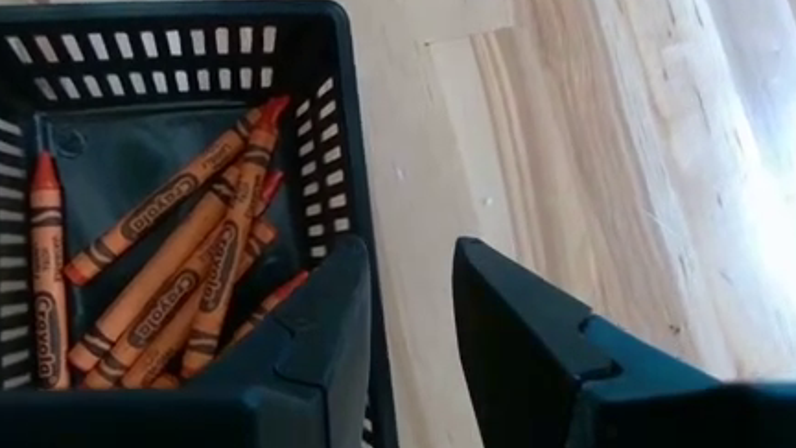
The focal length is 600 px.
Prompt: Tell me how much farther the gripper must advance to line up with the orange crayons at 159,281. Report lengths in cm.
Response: 6.9 centimeters

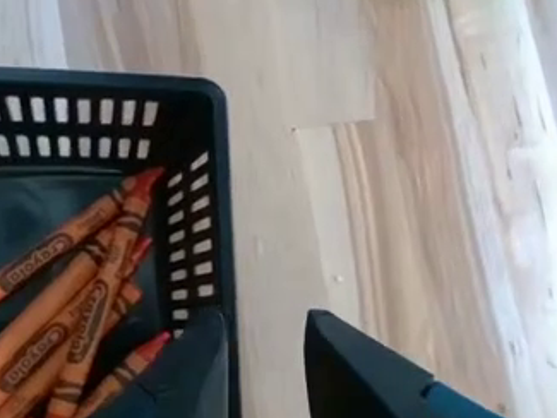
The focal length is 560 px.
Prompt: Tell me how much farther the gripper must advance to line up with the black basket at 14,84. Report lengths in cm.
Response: 6.8 centimeters

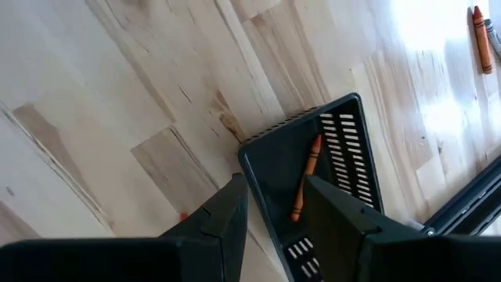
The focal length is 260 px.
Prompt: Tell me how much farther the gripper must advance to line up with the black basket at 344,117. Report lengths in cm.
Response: 12.4 centimeters

